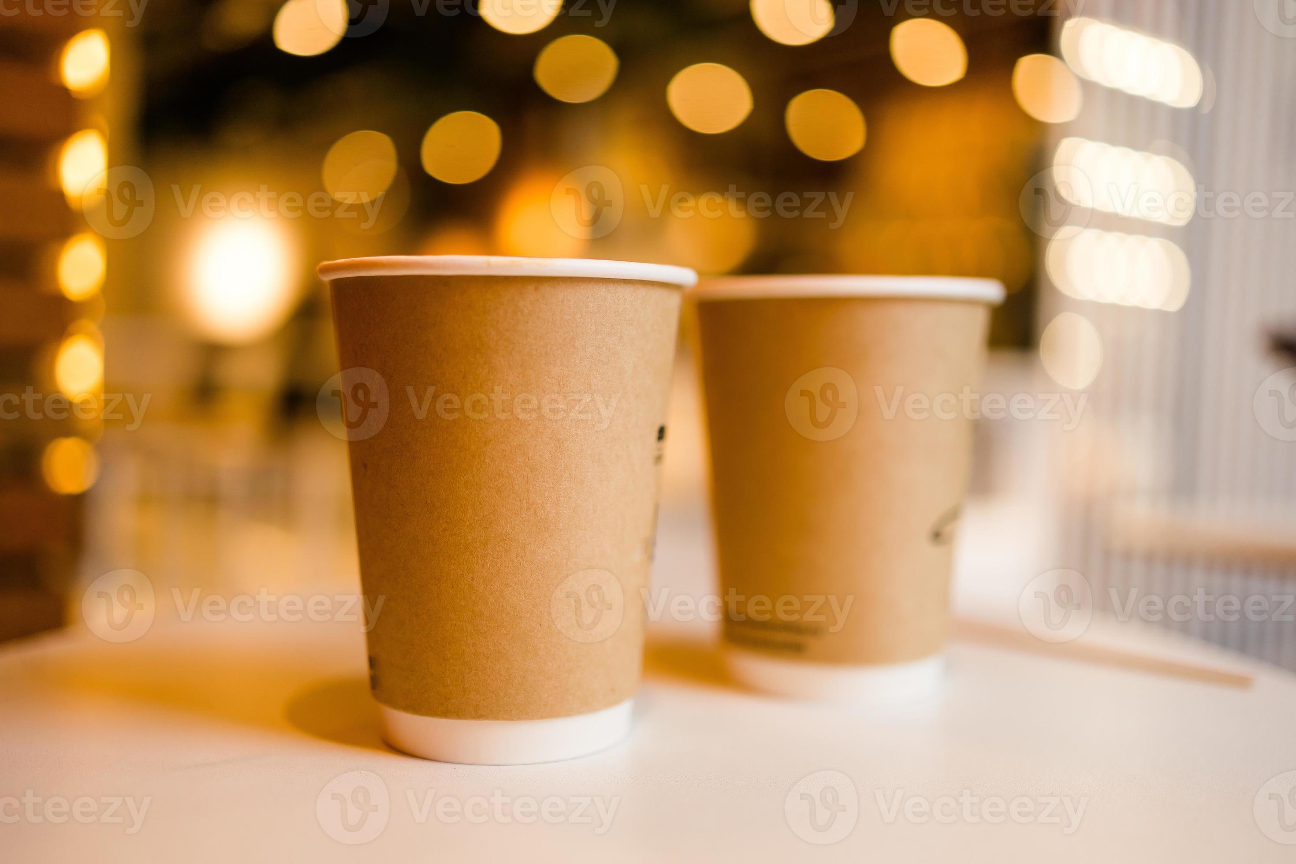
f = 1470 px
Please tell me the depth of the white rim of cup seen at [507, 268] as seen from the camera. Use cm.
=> 32.2 cm.
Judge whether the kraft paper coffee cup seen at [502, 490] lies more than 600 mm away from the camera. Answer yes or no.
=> No.
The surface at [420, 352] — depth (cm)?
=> 33.0 cm.
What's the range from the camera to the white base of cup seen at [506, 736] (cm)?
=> 33.9 cm.
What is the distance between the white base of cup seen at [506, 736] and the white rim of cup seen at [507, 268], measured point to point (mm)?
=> 107 mm.
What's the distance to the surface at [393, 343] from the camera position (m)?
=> 0.333 m.
